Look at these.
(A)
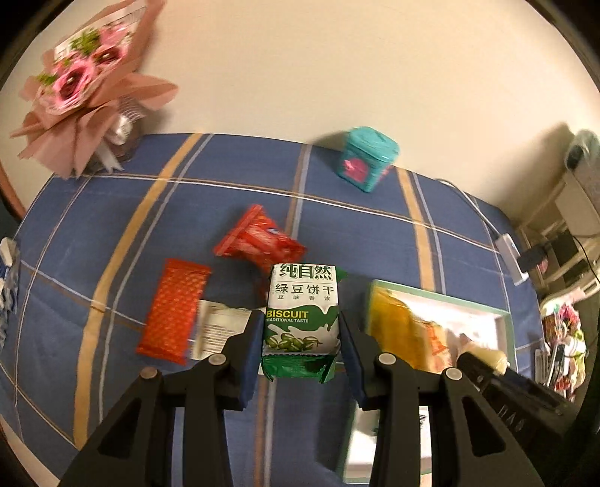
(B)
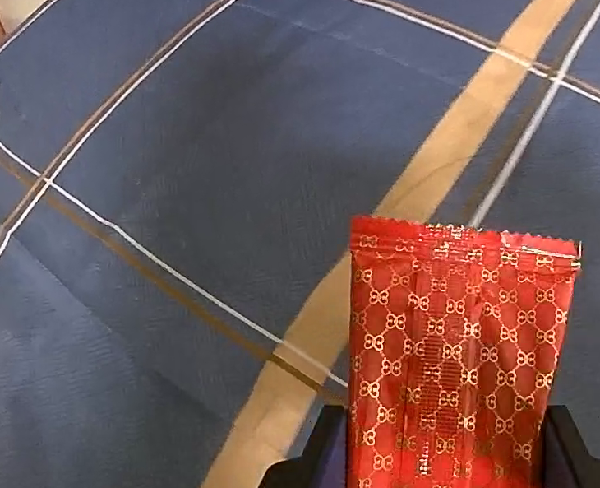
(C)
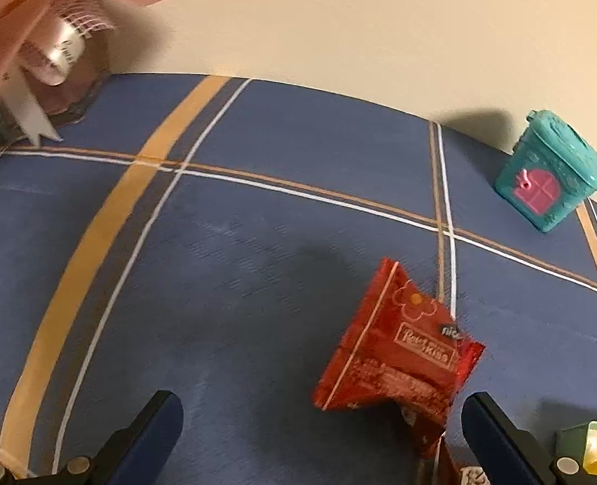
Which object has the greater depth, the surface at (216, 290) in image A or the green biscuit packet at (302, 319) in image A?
surface at (216, 290) in image A
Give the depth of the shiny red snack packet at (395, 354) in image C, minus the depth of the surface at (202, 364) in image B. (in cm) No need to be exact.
-9
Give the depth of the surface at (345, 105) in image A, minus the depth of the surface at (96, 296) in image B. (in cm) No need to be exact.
10
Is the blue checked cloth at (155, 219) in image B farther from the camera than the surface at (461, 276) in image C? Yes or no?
yes
